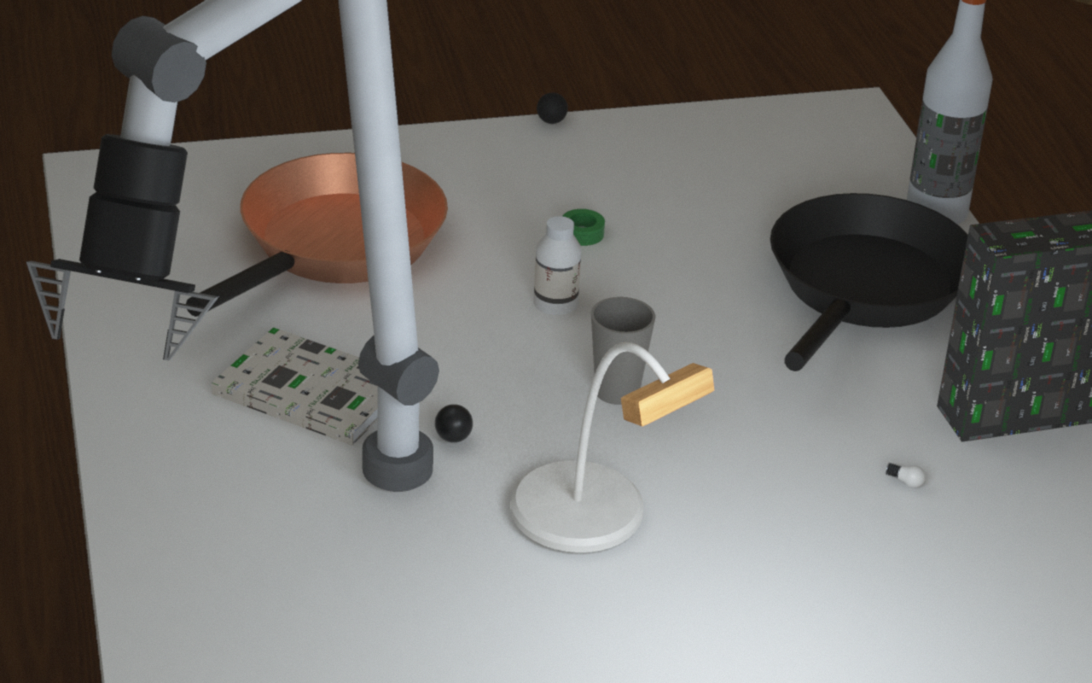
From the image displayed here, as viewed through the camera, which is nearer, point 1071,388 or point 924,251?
point 1071,388

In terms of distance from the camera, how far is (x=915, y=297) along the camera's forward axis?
8.402ft

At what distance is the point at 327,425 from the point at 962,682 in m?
0.69

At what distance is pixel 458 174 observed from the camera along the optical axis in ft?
9.01

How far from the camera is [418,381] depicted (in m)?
2.17

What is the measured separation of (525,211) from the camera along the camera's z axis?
2683mm

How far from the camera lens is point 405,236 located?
207.9 cm

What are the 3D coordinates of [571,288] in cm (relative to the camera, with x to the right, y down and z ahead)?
(2.8, -5.8, 249.2)

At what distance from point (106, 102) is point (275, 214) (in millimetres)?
1759

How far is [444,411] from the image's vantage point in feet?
7.51

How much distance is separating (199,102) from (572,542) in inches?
92.35

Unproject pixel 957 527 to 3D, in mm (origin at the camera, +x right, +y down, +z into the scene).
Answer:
(411, 185, 2233)

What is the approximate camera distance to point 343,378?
7.754ft

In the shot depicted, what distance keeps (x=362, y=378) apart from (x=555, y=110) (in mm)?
609

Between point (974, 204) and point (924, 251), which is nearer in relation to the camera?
point (924, 251)

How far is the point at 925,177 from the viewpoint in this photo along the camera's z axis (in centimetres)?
267.0
